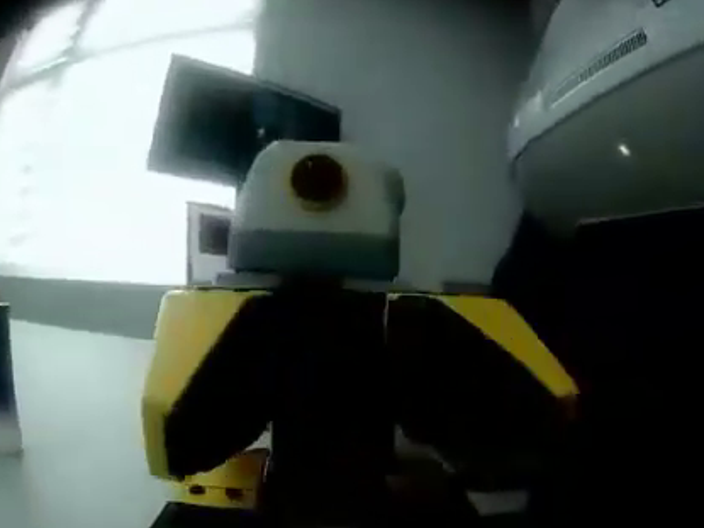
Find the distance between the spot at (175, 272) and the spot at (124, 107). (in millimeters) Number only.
839
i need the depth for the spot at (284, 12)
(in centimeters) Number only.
134.2
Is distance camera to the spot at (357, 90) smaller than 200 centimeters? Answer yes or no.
yes
